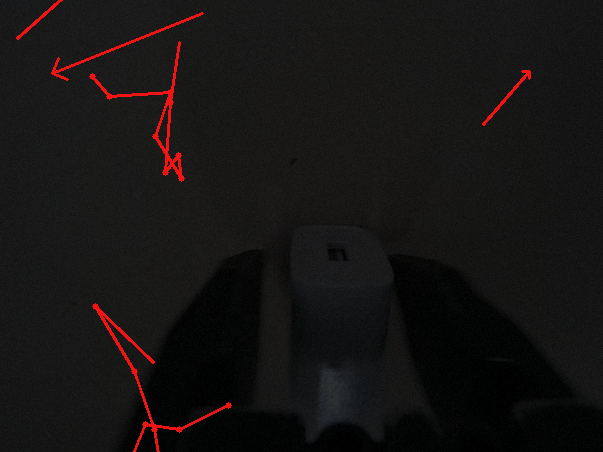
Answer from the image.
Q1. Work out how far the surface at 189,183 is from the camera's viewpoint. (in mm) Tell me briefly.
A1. I'd estimate 110 mm.

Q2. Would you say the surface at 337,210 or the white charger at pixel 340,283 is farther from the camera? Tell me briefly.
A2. The surface at 337,210 is further away.

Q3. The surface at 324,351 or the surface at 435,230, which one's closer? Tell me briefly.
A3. The surface at 324,351, I think.

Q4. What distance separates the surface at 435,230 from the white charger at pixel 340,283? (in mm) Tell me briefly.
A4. I get 49 mm.

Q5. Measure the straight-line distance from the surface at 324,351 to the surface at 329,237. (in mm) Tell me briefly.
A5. Straight line: 30 mm.

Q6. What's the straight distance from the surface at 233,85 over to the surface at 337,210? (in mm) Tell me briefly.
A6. 46 mm or so.

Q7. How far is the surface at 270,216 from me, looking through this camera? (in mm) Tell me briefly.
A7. The depth is 114 mm.

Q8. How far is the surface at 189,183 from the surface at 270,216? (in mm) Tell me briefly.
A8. 26 mm

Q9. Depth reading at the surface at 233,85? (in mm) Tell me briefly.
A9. Estimated at 99 mm.

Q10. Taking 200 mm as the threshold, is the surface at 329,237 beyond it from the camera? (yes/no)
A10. No.

